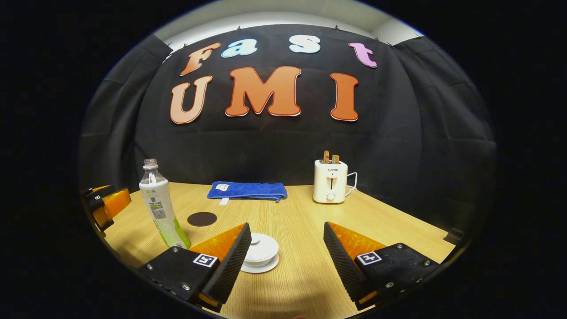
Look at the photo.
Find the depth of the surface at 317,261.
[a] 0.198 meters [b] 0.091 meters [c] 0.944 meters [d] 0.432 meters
[a] 0.198 meters
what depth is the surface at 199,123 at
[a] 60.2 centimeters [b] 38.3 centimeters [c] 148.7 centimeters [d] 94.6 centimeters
[a] 60.2 centimeters
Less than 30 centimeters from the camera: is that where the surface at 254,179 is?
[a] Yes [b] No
[b] No
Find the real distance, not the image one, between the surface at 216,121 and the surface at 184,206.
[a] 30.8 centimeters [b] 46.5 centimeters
[b] 46.5 centimeters
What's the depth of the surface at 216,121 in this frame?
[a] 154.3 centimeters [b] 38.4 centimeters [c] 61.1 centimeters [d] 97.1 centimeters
[c] 61.1 centimeters
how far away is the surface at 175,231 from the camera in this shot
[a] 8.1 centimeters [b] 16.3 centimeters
[b] 16.3 centimeters
